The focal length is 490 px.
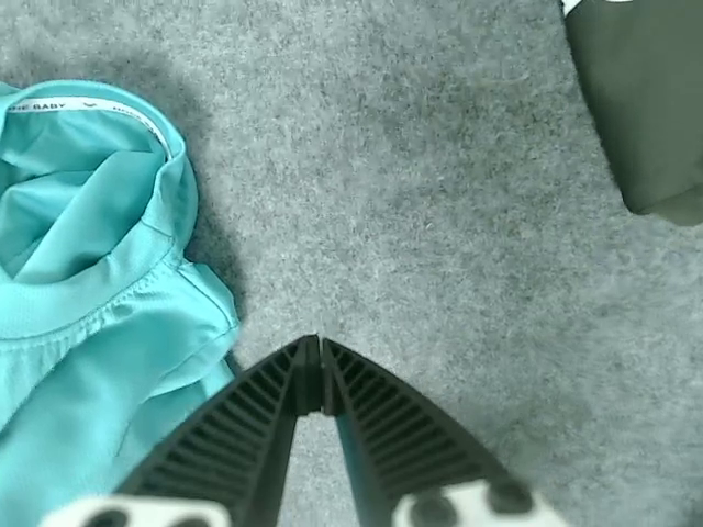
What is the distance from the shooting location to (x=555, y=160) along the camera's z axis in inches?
9.35

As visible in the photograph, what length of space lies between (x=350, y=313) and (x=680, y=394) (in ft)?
0.55

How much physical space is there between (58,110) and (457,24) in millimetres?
184

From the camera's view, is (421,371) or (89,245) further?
(421,371)

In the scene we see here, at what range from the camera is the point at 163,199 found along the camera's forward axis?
20.9 cm

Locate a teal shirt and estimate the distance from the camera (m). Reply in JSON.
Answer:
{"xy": [89, 286], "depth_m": 0.185}

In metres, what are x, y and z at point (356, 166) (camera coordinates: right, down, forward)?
(0.003, -0.048, 0.243)

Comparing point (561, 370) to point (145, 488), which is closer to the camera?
point (145, 488)

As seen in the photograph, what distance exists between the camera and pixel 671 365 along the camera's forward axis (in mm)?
244

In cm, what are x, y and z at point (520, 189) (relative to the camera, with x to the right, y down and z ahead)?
(8.2, -3.6, 24.0)

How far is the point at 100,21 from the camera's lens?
0.24 metres

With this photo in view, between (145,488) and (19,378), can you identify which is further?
(19,378)

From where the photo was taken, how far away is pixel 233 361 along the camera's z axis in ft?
0.84

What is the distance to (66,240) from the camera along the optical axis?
0.605 ft

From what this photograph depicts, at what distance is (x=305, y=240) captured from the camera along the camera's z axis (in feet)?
0.81

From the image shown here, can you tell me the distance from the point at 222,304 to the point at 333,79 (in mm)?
120

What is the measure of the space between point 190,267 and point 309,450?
11.6 centimetres

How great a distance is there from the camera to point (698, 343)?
0.795 feet
